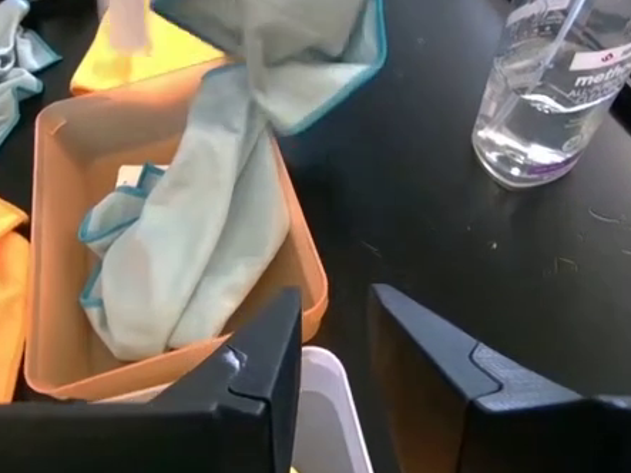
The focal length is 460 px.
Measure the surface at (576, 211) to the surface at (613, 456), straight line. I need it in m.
0.392 meters

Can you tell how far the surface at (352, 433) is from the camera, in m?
0.261 meters

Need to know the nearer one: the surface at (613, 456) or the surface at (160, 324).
the surface at (613, 456)

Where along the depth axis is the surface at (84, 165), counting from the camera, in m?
0.434 meters

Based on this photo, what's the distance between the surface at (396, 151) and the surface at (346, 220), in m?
0.089 meters

